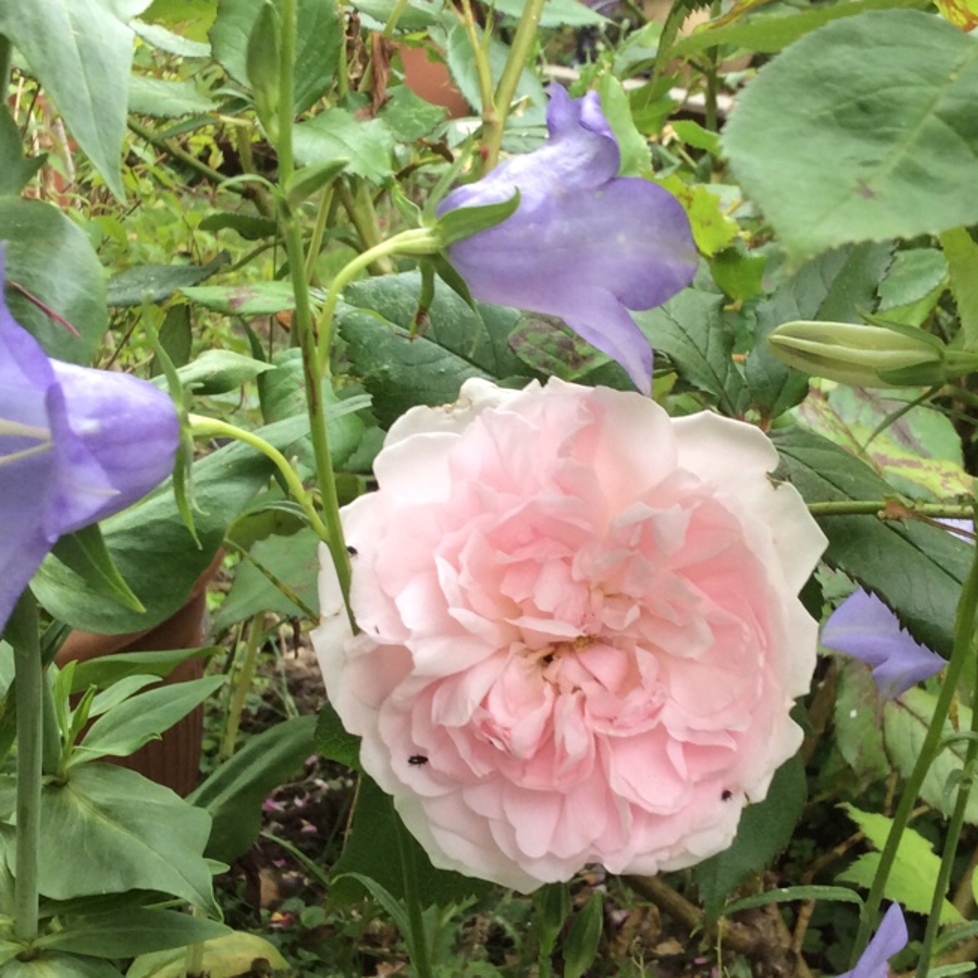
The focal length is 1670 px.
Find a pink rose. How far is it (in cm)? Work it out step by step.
Location: (573, 631)
Endpoints: (524, 887), (613, 394)
Span in pixels = sqrt((613 - 524)^2 + (887 - 394)^2) = 501 px
Real span ≈ 8.3 cm
Distance from the camera = focal length * real span / span in pixels = 1670 * 8.3 / 501 = 27.7 cm
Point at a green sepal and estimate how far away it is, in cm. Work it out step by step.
Location: (186, 432)
Endpoints: (144, 307), (198, 546)
Span in pixels = sqrt((198 - 144)^2 + (546 - 307)^2) = 245 px
Real span ≈ 3.8 cm
Distance from the camera = focal length * real span / span in pixels = 1670 * 3.8 / 245 = 25.9 cm
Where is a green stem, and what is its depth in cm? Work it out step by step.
Location: (27, 764)
Endpoints: (27, 591), (27, 941)
Span in pixels = 941 - 591 = 350 px
Real span ≈ 6.8 cm
Distance from the camera = focal length * real span / span in pixels = 1670 * 6.8 / 350 = 32.4 cm
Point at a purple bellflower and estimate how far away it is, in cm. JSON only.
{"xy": [12, 447], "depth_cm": 26.4}
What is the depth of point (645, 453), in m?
0.275
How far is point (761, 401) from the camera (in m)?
0.374
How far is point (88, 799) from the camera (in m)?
0.378
